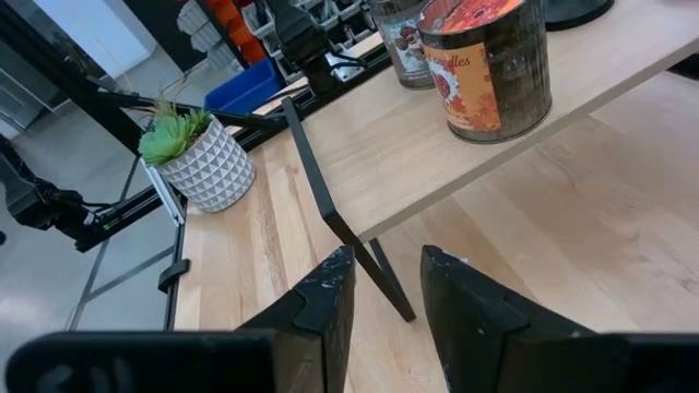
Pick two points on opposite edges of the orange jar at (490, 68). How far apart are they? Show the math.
True size ≈ 7.4 cm
Edge pixels: (431, 74), (549, 64)
Size in pixels = √((549 − 431)² + (74 − 64)²) = 118 px
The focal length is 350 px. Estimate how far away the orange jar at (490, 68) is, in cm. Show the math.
Distance = focal length × true size / size in pixels = 350 × 7.4 / 118 = 21.9 cm
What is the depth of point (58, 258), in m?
2.89
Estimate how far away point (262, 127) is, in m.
0.72
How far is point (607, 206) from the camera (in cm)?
34.0
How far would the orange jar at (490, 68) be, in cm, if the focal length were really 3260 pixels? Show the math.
Distance = focal length × true size / size in pixels = 3260 × 7.4 / 118 = 204.4 cm
